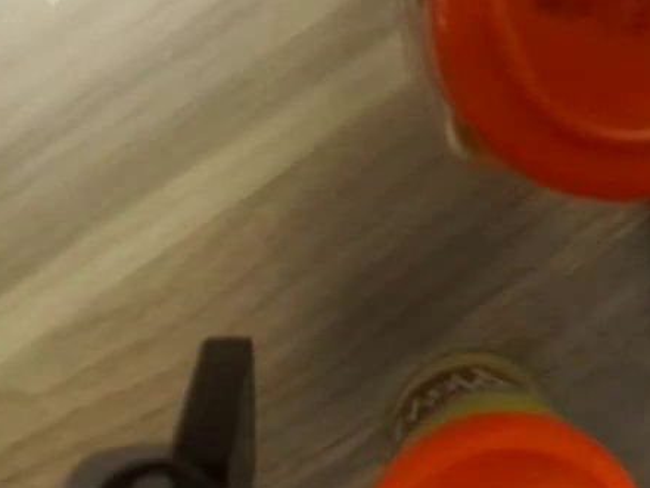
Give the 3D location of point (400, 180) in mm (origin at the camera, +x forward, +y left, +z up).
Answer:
(226, -16, 13)

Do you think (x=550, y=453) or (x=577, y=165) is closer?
(x=577, y=165)

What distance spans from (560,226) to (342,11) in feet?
0.210

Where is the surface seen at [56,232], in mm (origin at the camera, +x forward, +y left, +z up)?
(231, 57, 3)

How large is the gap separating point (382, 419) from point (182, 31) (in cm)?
9.4

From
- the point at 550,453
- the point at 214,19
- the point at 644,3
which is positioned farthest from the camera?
the point at 214,19

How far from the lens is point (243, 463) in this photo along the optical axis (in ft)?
0.451

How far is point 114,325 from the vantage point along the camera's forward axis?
0.774 ft

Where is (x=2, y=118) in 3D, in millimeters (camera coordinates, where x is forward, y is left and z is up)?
(225, 67, 26)

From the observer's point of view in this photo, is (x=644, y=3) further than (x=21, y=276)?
No

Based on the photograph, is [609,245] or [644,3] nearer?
[644,3]

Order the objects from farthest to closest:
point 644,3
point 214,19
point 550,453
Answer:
point 214,19 > point 550,453 > point 644,3

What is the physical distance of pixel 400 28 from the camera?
218 millimetres

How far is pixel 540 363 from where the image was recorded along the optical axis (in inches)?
9.26

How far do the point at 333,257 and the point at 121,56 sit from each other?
61 millimetres

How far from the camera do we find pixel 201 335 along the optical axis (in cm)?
23.6

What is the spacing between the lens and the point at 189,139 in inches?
8.86

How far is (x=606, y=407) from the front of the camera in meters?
0.237

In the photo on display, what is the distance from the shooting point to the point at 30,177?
228 mm

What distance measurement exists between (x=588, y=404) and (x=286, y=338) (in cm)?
6.8

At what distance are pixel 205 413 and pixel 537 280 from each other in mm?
116

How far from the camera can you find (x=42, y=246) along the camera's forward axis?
0.232m
